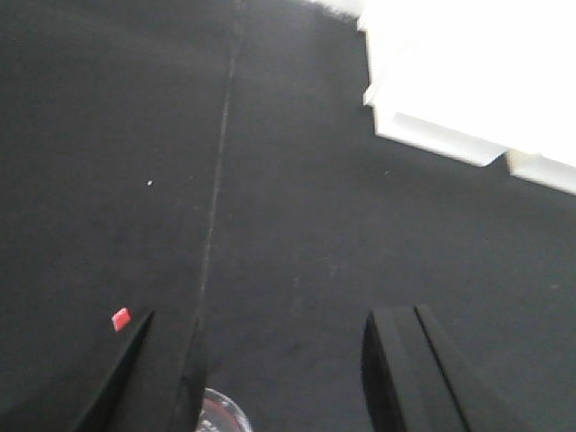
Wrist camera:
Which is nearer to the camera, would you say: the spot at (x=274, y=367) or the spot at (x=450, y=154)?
spot at (x=274, y=367)
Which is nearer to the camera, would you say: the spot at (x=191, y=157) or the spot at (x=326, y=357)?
spot at (x=326, y=357)
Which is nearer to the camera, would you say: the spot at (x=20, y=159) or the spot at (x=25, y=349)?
spot at (x=25, y=349)
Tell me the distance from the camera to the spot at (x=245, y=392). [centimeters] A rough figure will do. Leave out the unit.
34
